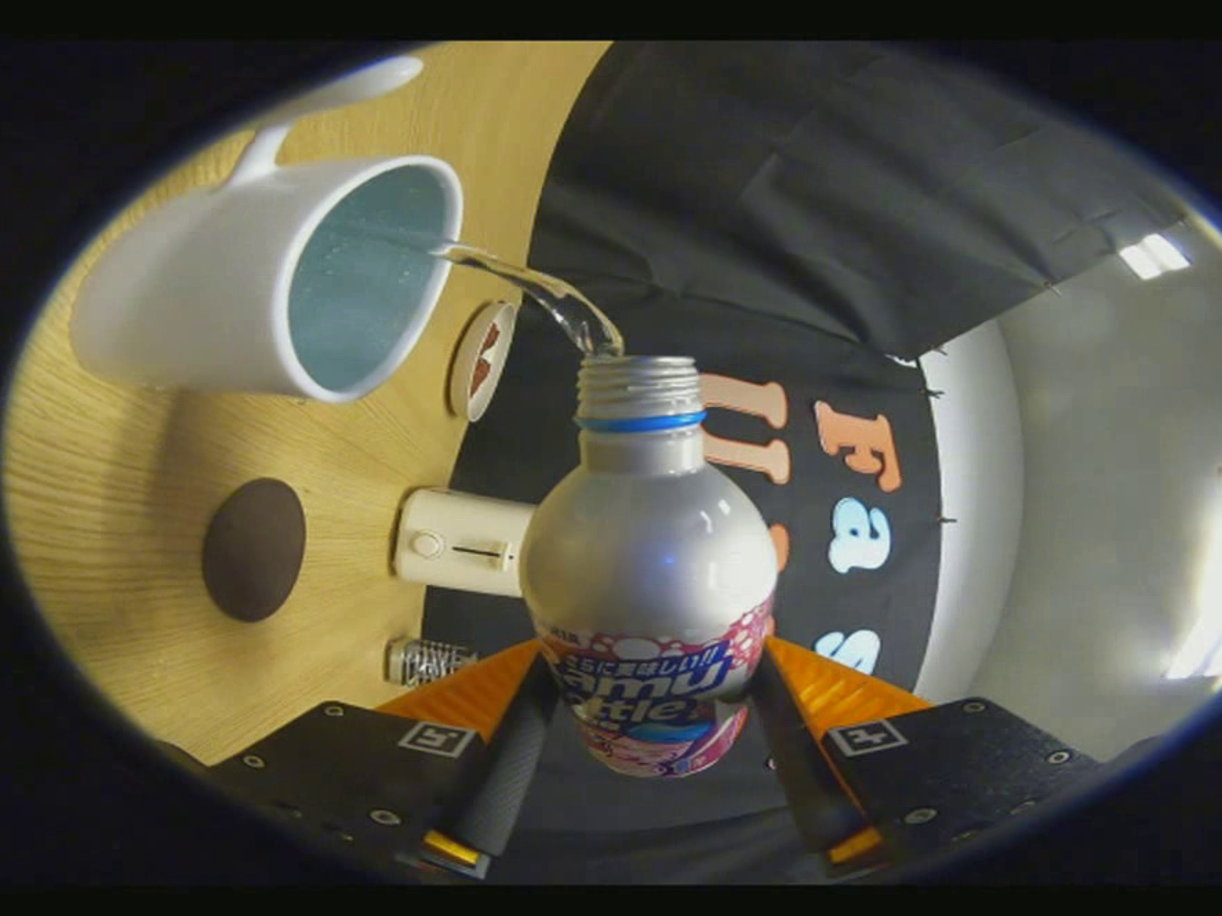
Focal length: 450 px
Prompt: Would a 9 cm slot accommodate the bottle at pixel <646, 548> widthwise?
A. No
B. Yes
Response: B.

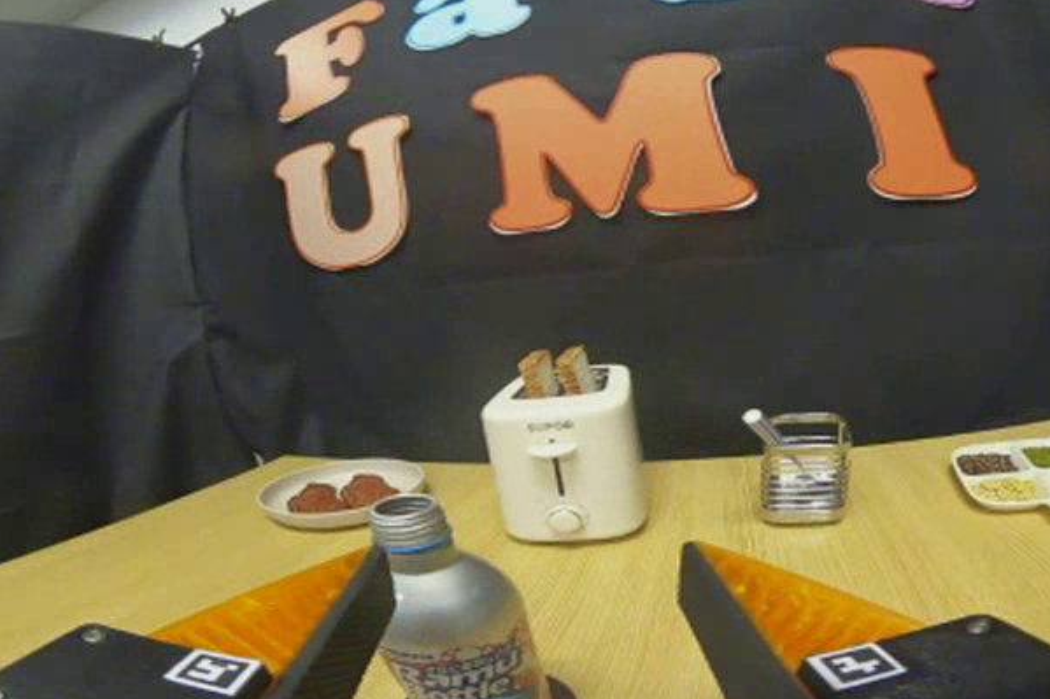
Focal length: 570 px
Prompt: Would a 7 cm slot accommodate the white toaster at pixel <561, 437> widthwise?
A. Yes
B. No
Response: B.

